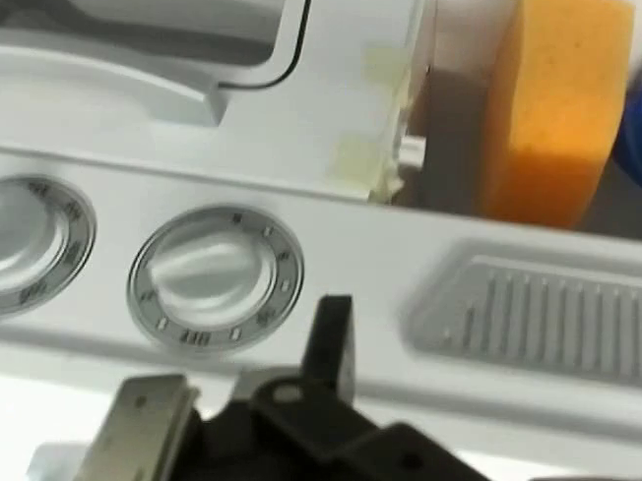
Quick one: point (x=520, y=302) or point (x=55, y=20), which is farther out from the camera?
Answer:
In terms of distance to the camera, between point (x=55, y=20) and point (x=520, y=302) the larger belongs to point (x=55, y=20).
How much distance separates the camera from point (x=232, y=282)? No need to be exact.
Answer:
The camera depth at point (x=232, y=282) is 0.24 m.
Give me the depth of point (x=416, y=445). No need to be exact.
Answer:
The distance between the lens and point (x=416, y=445) is 0.09 m.
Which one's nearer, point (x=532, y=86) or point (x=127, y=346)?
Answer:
Point (x=532, y=86) and point (x=127, y=346) differ in depth, and the closer of them is point (x=127, y=346).
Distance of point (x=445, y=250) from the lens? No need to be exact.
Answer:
As far as I can tell, point (x=445, y=250) is 0.25 m from the camera.
